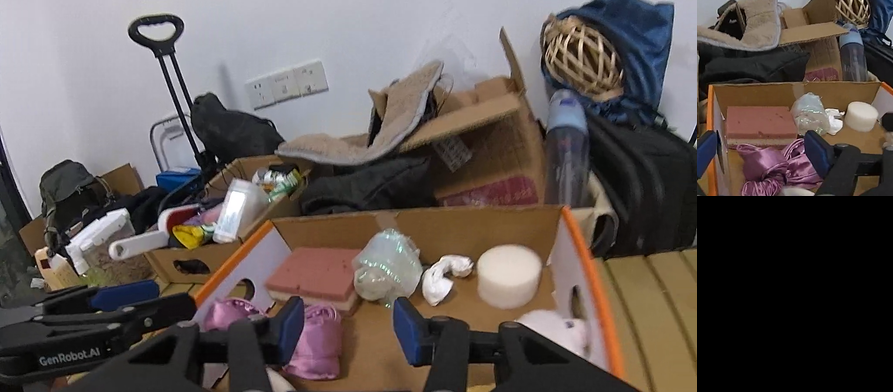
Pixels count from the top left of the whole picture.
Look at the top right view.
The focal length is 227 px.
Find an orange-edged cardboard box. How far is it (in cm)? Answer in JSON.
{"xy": [850, 89], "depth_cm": 39.4}
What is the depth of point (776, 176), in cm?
22.8
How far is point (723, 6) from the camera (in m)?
0.753
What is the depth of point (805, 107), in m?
0.326
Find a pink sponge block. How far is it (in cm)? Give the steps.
Location: (761, 125)
Opposite edges: (726, 126), (796, 126)
Size in pixels = 796 - 726 = 70 px
Actual size ≈ 10.0 cm
Depth = focal length × actual size / size in pixels = 227 × 10.0 / 70 = 32.4 cm
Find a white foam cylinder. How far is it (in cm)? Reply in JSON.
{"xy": [861, 116], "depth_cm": 36.2}
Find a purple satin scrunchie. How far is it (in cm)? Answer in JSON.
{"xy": [777, 168], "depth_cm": 22.9}
